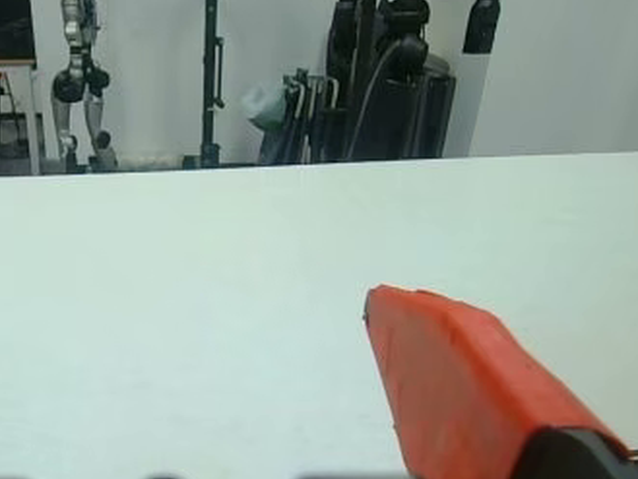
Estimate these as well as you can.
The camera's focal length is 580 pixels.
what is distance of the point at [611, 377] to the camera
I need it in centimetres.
~33.0 cm.
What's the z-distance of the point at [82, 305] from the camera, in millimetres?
~343 mm.
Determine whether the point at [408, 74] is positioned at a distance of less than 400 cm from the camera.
Yes.
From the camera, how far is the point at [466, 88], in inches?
~94.8 in.
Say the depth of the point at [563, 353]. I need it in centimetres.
~35.2 cm.
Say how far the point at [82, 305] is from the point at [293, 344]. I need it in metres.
~0.134 m.
